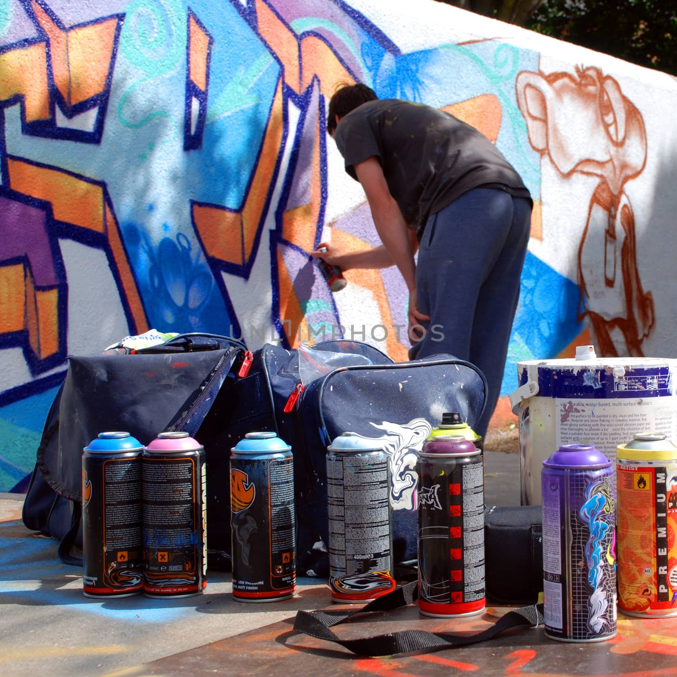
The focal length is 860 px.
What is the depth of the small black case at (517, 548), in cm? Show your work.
Edge pixels: (513, 506), (515, 603)
Real size ≈ 23.3 cm
Size in the image = √((515 - 513)² + (603 - 506)²) = 97 px
Distance = focal length · real size / size in the image = 860 · 23.3 / 97 = 206.6 cm
